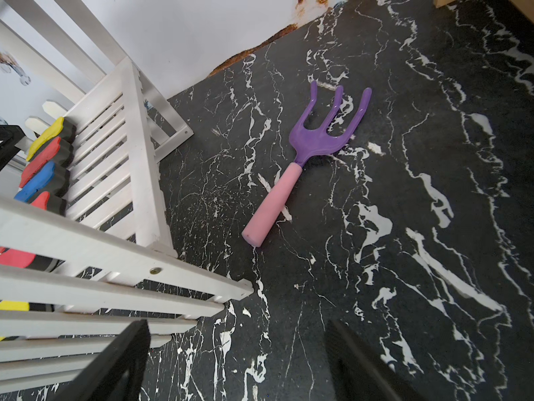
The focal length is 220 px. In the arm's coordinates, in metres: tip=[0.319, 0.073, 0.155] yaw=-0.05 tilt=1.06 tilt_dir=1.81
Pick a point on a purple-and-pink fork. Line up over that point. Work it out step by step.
Purple-and-pink fork: pixel (308, 149)
Where the gripper would land: (309, 339)
Error right in the image ≈ 0.032 m
Error up in the image ≈ 0.191 m
Image right, in the arm's axes = (cos(yaw), sin(yaw)) = (cos(-0.05), sin(-0.05)) = (0.999, -0.050)
Image up, in the arm's axes = (-sin(yaw), cos(yaw)) = (0.050, 0.999)
Move = error right × image right + error up × image up = 0.032 × (0.999, -0.050) + 0.191 × (0.050, 0.999) = (0.042, 0.189) m
New position = tip + move = (0.319, 0.073) + (0.042, 0.189) = (0.361, 0.262) m
Distance to move = √(0.042² + 0.189²) = 0.194 m
Lined up before moving (within 0.02 m)? 0.194 ≥ 0.02, so no
